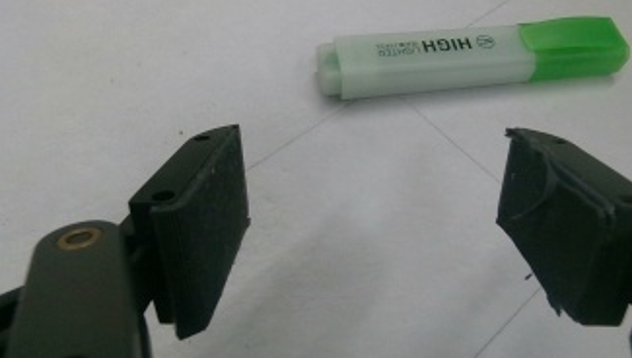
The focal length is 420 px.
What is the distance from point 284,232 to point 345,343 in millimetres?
40

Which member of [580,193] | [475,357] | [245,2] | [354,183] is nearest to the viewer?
[580,193]

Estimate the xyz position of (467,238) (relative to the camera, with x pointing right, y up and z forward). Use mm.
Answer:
(50, -19, 134)

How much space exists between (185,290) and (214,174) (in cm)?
2.5

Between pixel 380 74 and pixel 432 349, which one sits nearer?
pixel 432 349

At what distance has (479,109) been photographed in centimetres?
16.1

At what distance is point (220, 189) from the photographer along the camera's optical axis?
0.319 feet

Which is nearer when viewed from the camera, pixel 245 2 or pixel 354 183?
pixel 354 183

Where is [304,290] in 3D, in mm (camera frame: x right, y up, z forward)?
(-3, -34, 128)

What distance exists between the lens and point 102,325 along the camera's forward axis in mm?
59

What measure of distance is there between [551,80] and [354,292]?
12.0cm

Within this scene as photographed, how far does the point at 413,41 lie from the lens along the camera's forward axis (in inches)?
6.36

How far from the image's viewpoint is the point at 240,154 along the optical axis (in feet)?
0.369

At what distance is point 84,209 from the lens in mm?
146

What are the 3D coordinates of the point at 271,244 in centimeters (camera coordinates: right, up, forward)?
(-1.4, -2.1, 13.6)

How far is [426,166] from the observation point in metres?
0.149

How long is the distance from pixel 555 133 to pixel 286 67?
0.108m

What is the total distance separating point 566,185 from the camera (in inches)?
3.24

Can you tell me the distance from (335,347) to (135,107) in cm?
11.7

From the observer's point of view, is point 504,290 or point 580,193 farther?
point 504,290

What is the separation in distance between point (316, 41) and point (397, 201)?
82 mm

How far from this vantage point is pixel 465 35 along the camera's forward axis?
0.533 feet

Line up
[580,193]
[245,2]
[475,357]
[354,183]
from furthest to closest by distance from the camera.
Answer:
[245,2]
[354,183]
[475,357]
[580,193]
